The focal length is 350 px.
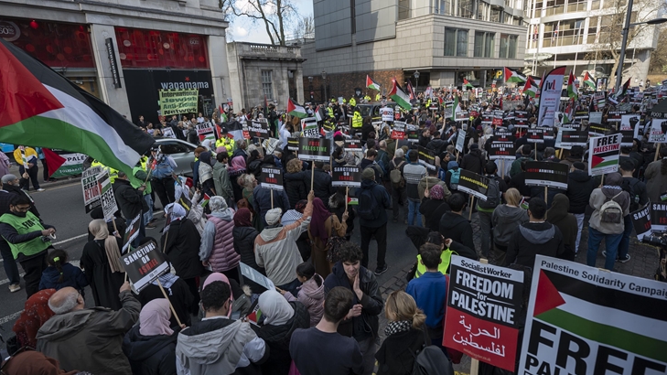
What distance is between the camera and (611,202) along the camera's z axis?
5513mm

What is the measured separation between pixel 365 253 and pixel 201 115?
2256 centimetres

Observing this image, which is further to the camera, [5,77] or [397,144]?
[397,144]

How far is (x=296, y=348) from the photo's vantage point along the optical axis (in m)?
2.92

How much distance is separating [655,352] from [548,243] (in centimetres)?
258

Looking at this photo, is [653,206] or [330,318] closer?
[330,318]

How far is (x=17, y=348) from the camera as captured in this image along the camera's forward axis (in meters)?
3.82

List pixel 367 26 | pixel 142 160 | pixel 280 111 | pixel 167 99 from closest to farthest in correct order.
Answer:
pixel 142 160, pixel 167 99, pixel 280 111, pixel 367 26

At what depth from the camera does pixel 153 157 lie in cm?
927

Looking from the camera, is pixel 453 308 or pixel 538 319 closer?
pixel 538 319

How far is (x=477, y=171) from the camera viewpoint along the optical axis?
27.0 feet

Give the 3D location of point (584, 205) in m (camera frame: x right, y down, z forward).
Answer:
(4.64, 0.32, 6.29)

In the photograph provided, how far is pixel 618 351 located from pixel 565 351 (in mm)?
301

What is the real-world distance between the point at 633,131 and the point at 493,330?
1094cm

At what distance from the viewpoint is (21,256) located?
5.44 metres

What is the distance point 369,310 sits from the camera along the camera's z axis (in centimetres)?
355

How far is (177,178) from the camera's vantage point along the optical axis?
22.2ft

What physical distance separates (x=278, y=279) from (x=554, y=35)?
225ft

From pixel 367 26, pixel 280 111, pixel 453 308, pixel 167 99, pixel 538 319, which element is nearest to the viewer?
pixel 538 319

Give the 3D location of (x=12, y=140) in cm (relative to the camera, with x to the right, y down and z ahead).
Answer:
(-344, -51, 393)

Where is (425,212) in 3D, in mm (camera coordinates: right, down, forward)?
(1538, 410, 5751)

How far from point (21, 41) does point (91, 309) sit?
22.9 metres

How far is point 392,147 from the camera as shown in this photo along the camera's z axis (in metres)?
10.5
